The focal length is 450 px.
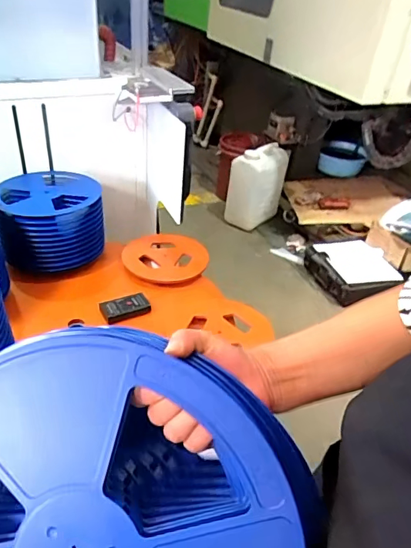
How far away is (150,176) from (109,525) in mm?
1546

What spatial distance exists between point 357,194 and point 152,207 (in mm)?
1515

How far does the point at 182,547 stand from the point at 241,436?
0.295ft

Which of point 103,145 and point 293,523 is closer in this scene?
point 293,523

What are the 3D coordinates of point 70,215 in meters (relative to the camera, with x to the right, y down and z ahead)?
(-0.388, -0.163, 1.261)

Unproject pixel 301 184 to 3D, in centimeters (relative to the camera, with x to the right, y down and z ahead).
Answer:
(58.7, -54.8, 288.2)

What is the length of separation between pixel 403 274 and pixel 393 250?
12.4 centimetres

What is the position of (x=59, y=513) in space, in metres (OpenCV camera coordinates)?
(-0.109, 0.180, 0.315)

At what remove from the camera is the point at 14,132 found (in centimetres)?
144.6

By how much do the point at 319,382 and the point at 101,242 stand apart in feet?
3.58

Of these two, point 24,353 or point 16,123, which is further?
point 16,123

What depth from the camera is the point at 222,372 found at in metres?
0.37

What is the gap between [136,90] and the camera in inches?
50.47

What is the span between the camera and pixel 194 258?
4.667 ft

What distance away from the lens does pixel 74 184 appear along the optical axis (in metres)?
1.37

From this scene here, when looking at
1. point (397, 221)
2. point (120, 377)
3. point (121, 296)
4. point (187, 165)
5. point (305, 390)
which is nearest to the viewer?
point (120, 377)

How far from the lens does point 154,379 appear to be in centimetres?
33.5

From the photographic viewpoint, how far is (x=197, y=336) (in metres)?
0.38

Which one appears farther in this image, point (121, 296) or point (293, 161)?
point (293, 161)

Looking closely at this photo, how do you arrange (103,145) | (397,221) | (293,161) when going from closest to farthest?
(103,145)
(397,221)
(293,161)

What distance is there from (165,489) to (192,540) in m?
0.08

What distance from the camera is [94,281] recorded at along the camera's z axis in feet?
4.35

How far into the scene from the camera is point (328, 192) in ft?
9.30
